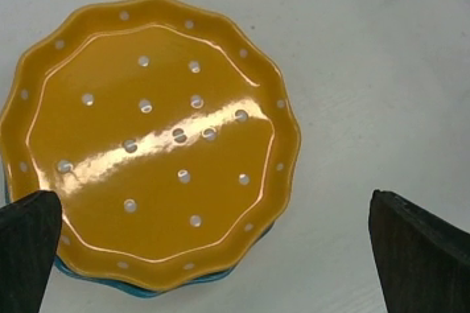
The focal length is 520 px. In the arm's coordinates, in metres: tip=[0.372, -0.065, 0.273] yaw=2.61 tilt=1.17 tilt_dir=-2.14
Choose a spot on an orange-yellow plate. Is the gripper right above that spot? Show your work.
Orange-yellow plate: at (145, 112)
Where the gripper would land: (201, 254)
Offset right in the image ≈ -0.039 m
Offset up in the image ≈ 0.093 m
Image right, in the arm's axes = (cos(yaw), sin(yaw)) = (cos(2.61), sin(2.61)) = (-0.862, 0.507)
Image up, in the arm's axes = (-sin(yaw), cos(yaw)) = (-0.507, -0.862)
Move = offset right * image right + offset up * image up = -0.039 * (-0.862, 0.507) + 0.093 * (-0.507, -0.862) = (-0.014, -0.100) m
Goal = tip + move = (0.372, -0.065) + (-0.014, -0.100) = (0.358, -0.165) m
Length of the move = sqrt((-0.014)^2 + (-0.100)^2) = 0.101 m
Lined up (within 0.02 m)? 0.101 >= 0.02, so no
